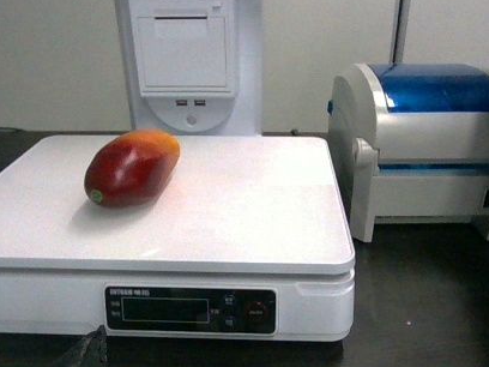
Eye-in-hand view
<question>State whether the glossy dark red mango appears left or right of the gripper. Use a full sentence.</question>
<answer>To center on the glossy dark red mango, the arm must translate left.</answer>
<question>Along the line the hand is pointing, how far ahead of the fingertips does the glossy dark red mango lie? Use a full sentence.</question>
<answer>The forward distance from the fingertips along the tool axis to the glossy dark red mango is 0.303 meters.</answer>
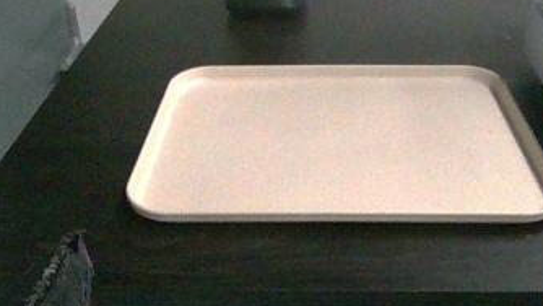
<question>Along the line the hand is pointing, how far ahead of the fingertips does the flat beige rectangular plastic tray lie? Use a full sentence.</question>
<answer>The forward distance from the fingertips along the tool axis to the flat beige rectangular plastic tray is 0.365 meters.</answer>
